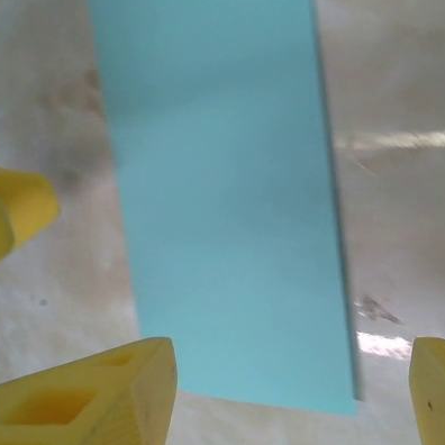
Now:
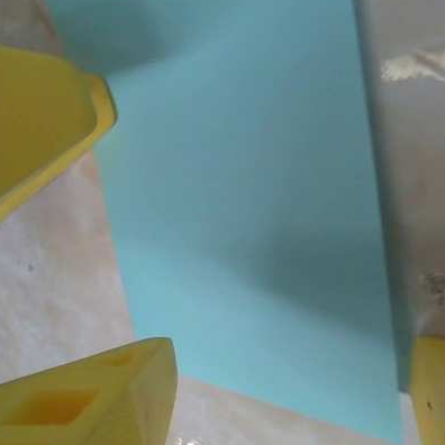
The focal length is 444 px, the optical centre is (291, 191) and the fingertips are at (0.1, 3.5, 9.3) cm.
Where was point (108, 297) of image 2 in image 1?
[117, 326]
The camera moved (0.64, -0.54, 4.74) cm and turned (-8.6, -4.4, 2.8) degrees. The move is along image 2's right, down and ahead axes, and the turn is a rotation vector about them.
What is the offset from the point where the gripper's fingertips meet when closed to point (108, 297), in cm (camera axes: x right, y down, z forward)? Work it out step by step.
Match in image 1: (117, 326)
Lens distortion: small
Without the rotation = (117, 326) rotated by (8.6, 4.4, -2.8) degrees = (165, 260)
Parallax in x = 165 − 108 = 57 px
Pixels from centre = 165 − 291 = -126 px
Depth = (focal length × move right − pixels from centre × move ahead) / parallax = (444 × 0.64 − (-126) × 4.74) / 57 = (284.16 − (-597.24)) / 57 = 881.4 / 57 = 15.5 cm
Right of the camera = (x − centre x) × depth / focal length = (108 − 291) × 15.5 / 444 = -6.4 cm
Down from the camera = (y − centre y) × depth / focal length = (297 − 191) × 15.5 / 444 = 3.7 cm
Offset = (right, down, depth) − fingertips = (-6.4, 3.7, 15.5) − (0.1, 3.5, 9.3) = (-6.5, 0.2, 6.2) cm
Would closing now pinch that exact spot? no
